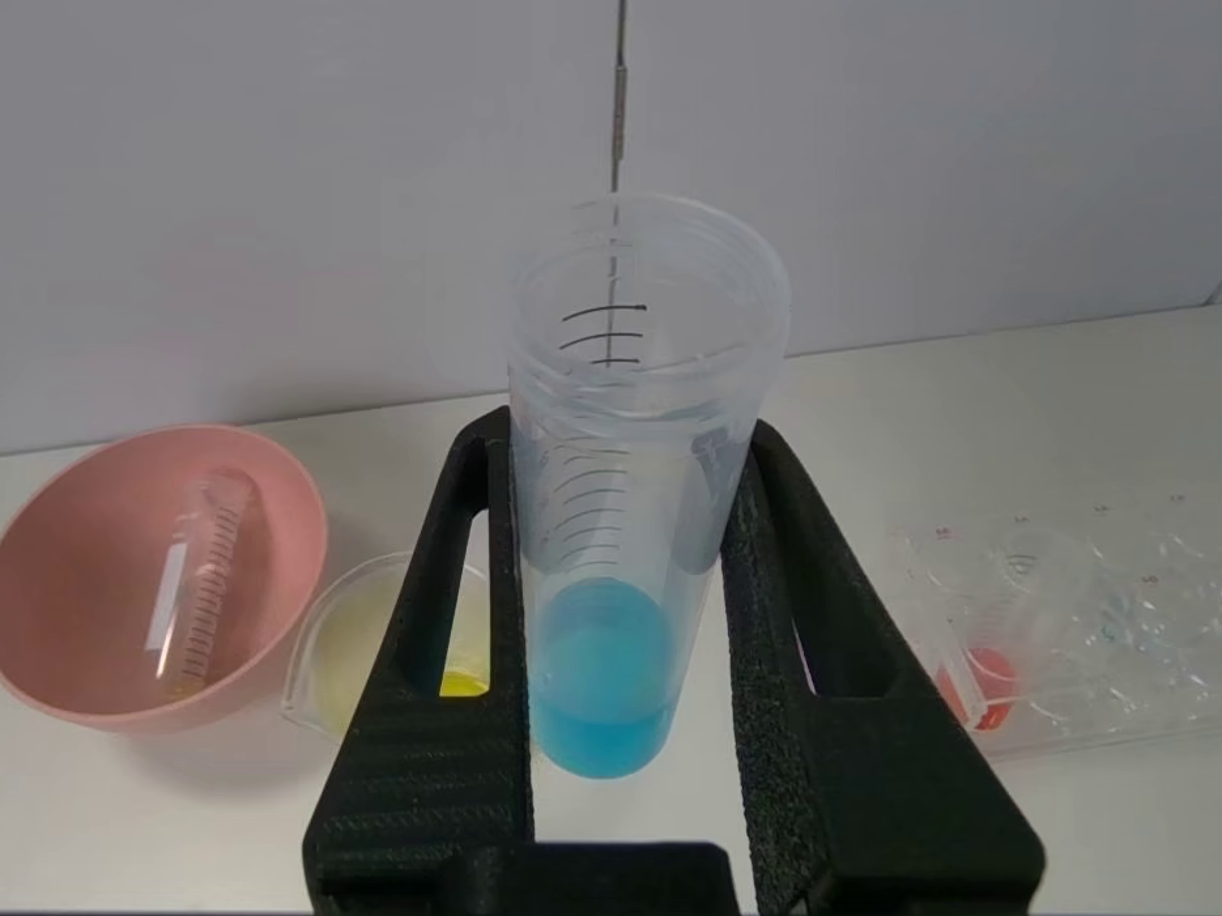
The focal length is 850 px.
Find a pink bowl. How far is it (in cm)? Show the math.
Position in the image: (69, 579)
Opposite edges: (14, 521), (292, 627)
Apparent span = √((292 - 14)² + (627 - 521)²) = 298 px
Physical span ≈ 13.3 cm
Depth = focal length · physical span / apparent span = 850 · 13.3 / 298 = 37.9 cm
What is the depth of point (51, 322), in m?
0.43
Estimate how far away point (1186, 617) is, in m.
0.41
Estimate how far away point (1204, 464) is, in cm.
46.7
